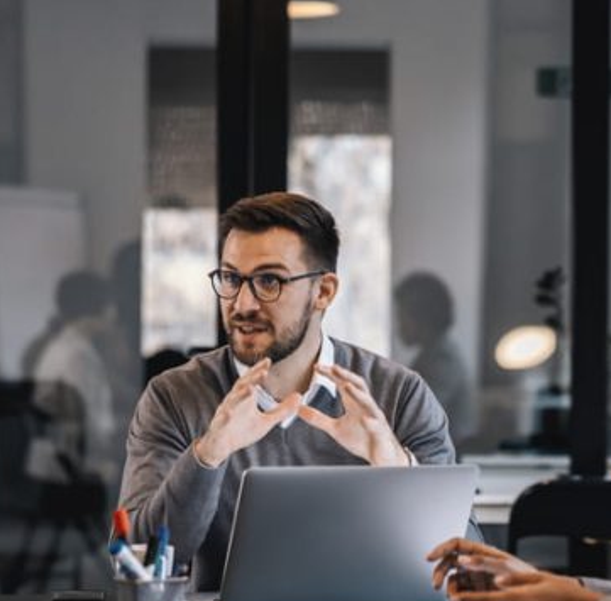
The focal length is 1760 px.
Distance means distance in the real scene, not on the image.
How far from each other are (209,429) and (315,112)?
6.63 feet

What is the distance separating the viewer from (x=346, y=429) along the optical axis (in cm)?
314

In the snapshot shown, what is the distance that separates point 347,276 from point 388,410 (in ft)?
5.35

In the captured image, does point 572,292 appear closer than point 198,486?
No

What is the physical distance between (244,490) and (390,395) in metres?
0.90

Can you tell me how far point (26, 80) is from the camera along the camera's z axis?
502 cm

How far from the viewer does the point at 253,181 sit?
16.1 ft

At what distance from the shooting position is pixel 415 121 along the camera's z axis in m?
5.03

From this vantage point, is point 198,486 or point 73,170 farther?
point 73,170

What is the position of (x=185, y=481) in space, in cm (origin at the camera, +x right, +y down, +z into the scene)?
(-21, 32, 308)

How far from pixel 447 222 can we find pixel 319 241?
1.47m

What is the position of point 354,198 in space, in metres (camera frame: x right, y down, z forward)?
(0.14, -0.29, 5.03)

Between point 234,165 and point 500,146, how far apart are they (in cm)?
75

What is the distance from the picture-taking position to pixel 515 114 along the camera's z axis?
16.5 ft

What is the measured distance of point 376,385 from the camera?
11.4 ft

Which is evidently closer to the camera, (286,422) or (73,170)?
(286,422)

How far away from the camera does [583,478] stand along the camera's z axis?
465cm

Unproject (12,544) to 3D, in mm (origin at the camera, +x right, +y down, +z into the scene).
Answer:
(-835, 695, 4994)

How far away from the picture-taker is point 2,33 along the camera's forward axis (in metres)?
5.00

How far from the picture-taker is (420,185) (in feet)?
16.5

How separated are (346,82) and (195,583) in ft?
7.17
